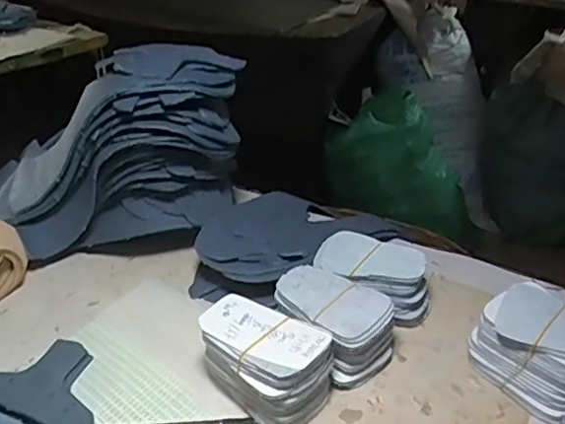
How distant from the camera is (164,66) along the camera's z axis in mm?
585

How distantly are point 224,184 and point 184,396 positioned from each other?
27.2cm

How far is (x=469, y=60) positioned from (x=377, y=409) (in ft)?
6.575

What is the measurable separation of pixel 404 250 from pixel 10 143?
113.4 centimetres

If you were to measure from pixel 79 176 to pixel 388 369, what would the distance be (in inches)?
14.29

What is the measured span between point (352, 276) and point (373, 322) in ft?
0.219

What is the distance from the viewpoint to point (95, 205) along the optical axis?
63.4 centimetres

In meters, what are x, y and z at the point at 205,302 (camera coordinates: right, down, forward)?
(-0.075, 0.089, 0.597)

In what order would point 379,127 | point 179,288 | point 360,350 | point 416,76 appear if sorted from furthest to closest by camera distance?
point 416,76 → point 379,127 → point 179,288 → point 360,350

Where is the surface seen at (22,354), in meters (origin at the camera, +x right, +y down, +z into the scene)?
(-0.232, 0.127, 0.550)

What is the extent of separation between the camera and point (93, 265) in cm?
65.9

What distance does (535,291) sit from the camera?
1.691 ft

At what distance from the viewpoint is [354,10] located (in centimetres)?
196.3

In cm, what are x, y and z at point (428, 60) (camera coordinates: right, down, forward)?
(54.1, -56.2, 221.1)

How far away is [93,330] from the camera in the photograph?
0.568m

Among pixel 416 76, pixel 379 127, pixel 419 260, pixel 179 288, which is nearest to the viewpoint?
pixel 419 260

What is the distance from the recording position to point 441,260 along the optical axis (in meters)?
0.649

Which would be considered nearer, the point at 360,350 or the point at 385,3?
the point at 360,350

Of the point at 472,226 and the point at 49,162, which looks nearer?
the point at 49,162

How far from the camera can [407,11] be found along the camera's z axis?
2.180 m

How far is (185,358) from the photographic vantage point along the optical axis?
533 millimetres

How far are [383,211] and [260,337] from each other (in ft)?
5.381

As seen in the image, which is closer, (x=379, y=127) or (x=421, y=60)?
(x=379, y=127)
